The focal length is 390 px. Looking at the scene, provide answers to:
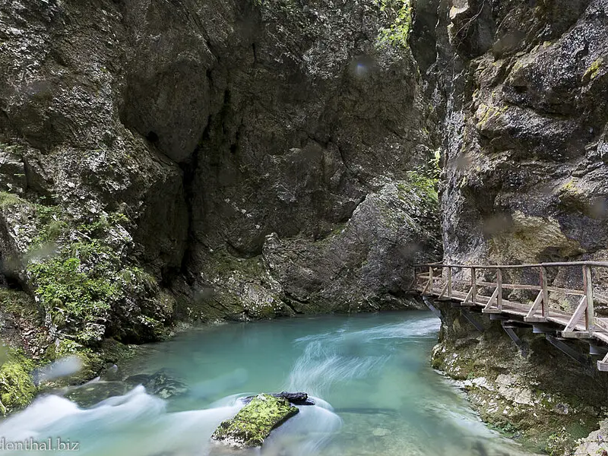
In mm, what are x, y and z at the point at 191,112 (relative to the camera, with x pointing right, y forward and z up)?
(-4791, 16559, 4913)

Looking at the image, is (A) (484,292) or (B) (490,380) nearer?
(B) (490,380)

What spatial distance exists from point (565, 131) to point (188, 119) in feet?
45.4

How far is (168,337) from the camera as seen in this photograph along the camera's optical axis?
12.8m

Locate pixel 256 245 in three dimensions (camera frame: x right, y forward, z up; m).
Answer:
(-2.37, 19.37, -0.89)

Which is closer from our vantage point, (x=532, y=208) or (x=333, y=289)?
(x=532, y=208)

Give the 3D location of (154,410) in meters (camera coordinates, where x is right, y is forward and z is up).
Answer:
(-2.71, 7.00, -3.31)

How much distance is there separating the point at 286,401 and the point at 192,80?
1351 centimetres

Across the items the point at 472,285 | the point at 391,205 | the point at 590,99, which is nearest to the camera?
the point at 590,99

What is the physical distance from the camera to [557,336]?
538cm

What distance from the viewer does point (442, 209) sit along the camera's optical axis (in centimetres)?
1154

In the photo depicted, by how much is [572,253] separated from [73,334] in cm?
1045

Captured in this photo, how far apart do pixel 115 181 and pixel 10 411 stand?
8119 mm

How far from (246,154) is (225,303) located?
7205mm

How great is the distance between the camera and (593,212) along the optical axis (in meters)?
6.37

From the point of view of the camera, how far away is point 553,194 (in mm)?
7007

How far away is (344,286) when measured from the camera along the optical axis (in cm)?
1861

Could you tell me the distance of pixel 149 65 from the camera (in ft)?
47.9

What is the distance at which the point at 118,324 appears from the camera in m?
10.8

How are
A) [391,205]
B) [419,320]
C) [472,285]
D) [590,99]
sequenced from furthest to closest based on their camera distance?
[391,205] > [419,320] > [472,285] > [590,99]

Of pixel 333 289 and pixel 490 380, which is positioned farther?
pixel 333 289

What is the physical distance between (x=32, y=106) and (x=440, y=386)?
13.4 meters

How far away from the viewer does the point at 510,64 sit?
8003mm
